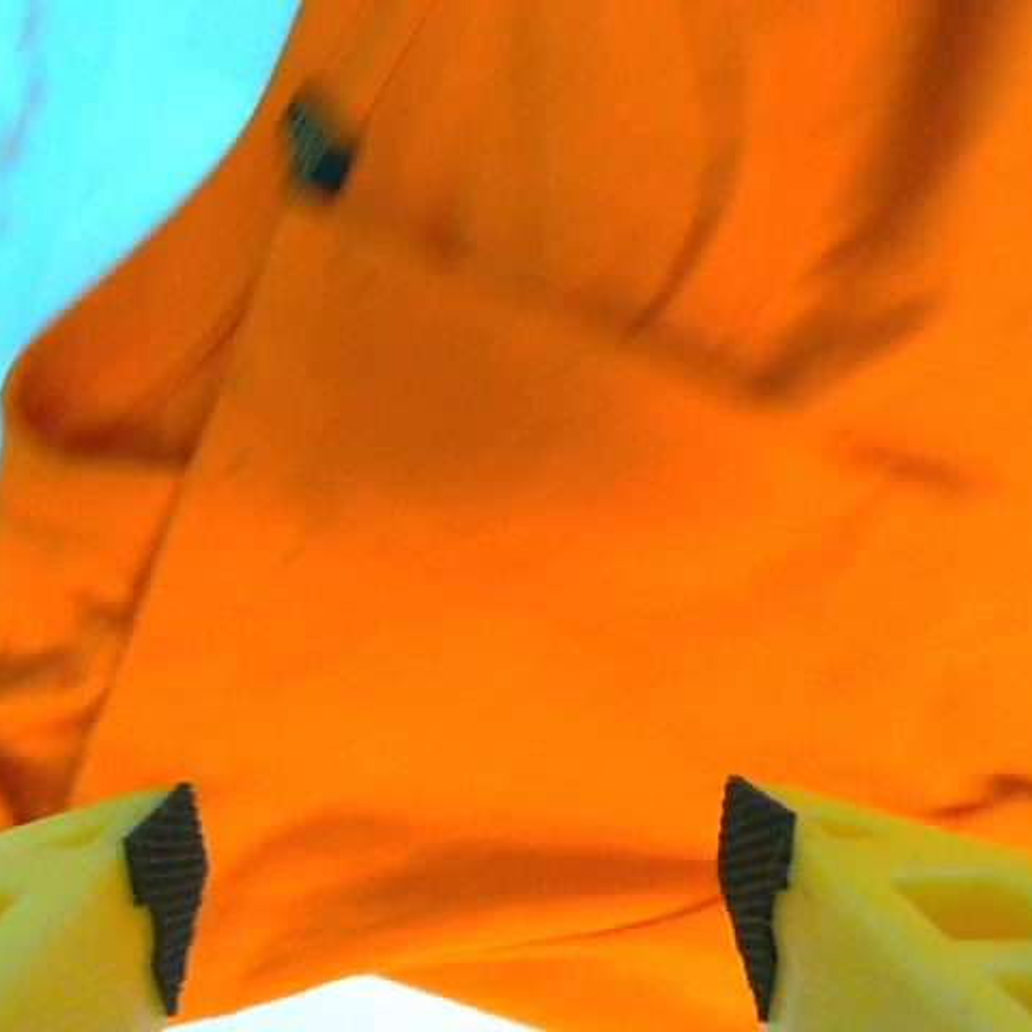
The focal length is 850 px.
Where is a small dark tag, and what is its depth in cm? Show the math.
Position in the image: (314, 147)
Endpoints: (313, 93), (326, 198)
Size in pixels = √((326 - 313)² + (198 - 93)²) = 106 px
Physical size ≈ 2.0 cm
Distance from the camera = focal length × physical size / size in pixels = 850 × 2.0 / 106 = 16.0 cm
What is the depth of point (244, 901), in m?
0.177
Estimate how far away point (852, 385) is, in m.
0.171
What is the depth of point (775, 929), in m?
0.080
